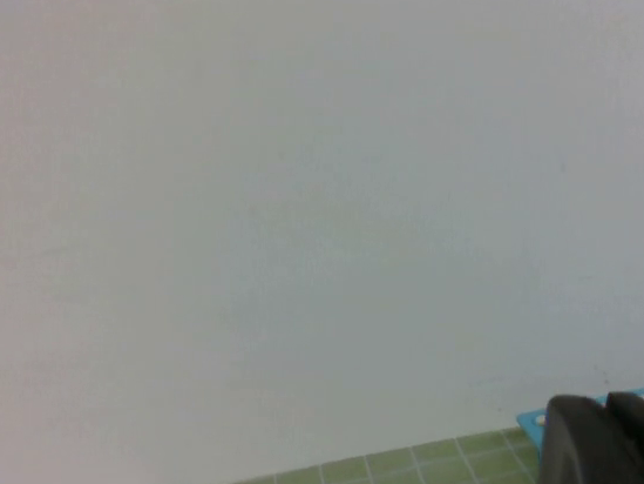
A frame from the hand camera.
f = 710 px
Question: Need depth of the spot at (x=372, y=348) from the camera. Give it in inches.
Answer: Roughly 29.3 inches.

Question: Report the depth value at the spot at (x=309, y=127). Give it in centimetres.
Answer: I'd say 67.7 centimetres.

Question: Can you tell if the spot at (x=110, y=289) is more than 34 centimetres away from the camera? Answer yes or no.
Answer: Yes

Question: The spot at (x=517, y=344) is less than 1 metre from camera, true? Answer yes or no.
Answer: Yes

